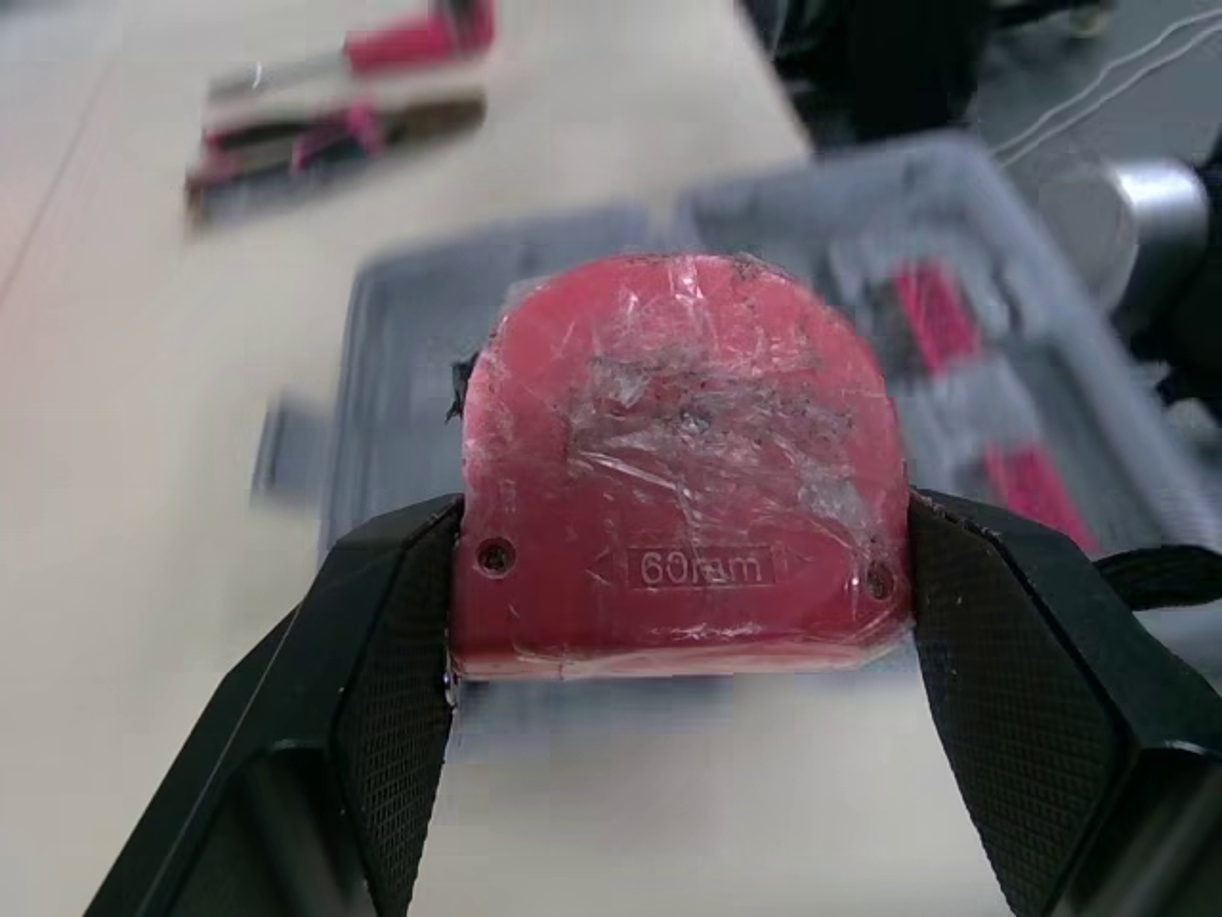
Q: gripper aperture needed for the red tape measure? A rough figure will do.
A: 2 inches
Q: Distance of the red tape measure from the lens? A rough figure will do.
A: 4 inches
